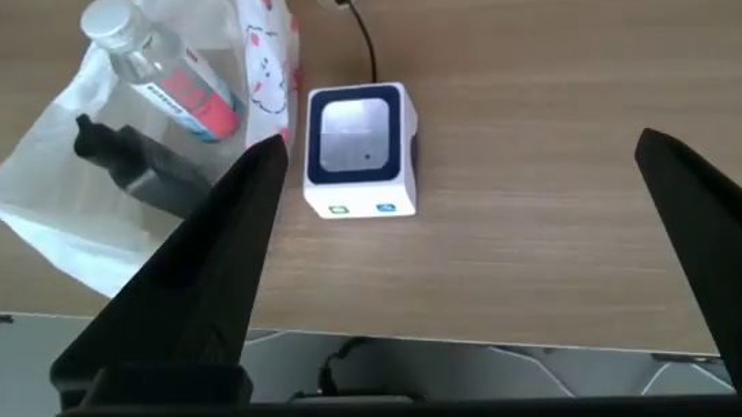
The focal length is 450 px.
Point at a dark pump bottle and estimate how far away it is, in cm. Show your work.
Pixel: (151, 173)
Opposite edges: (123, 188), (151, 141)
Size in the image = √((151 − 123)² + (188 − 141)²) = 55 px
Real size ≈ 4.8 cm
Distance from the camera = focal length × real size ÷ size in the image = 450 × 4.8 ÷ 55 = 39.3 cm
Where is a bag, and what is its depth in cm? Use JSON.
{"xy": [59, 201], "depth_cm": 41.6}
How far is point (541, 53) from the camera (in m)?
0.47
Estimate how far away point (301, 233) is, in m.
0.43
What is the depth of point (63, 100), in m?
0.43
